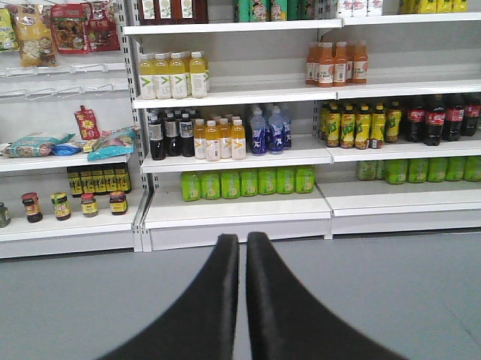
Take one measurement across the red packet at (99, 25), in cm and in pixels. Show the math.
Actual size ≈ 13.5 cm
Edges: (86, 27), (115, 24)
Size in the image = √((115 - 86)² + (27 - 24)²) = 29 px
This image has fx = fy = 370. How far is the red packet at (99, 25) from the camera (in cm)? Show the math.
Depth = focal length · actual size / size in the image = 370 · 13.5 / 29 = 172.2 cm
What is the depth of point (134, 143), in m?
1.861
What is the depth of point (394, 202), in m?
1.824
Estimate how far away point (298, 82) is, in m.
1.896
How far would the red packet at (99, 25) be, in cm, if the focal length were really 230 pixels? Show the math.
Depth = focal length · actual size / size in the image = 230 · 13.5 / 29 = 107.1 cm
